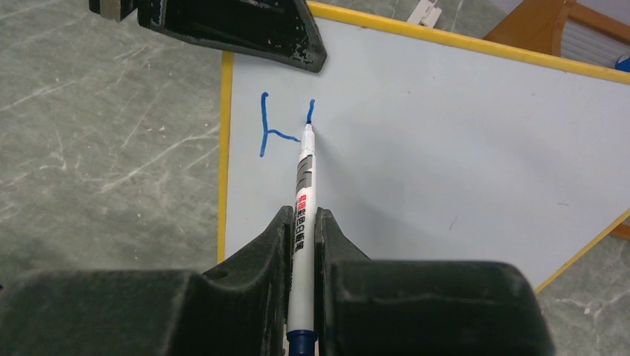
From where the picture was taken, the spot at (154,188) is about 35.8 cm away.
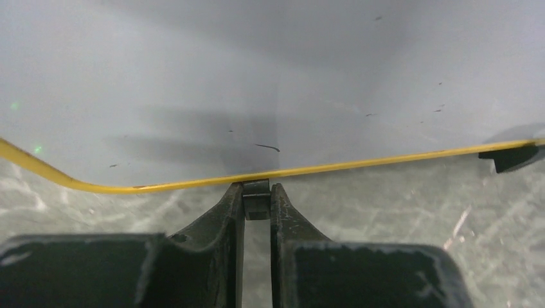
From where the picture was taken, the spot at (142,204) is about 15.0 cm away.
